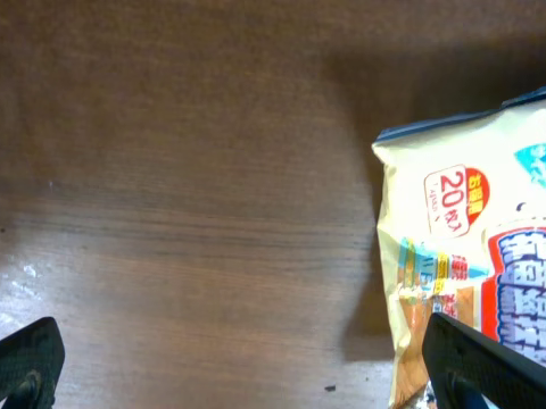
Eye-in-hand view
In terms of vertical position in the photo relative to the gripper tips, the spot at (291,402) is further down.
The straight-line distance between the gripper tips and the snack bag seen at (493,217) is 0.162 metres.
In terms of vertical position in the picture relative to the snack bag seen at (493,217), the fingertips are further down.
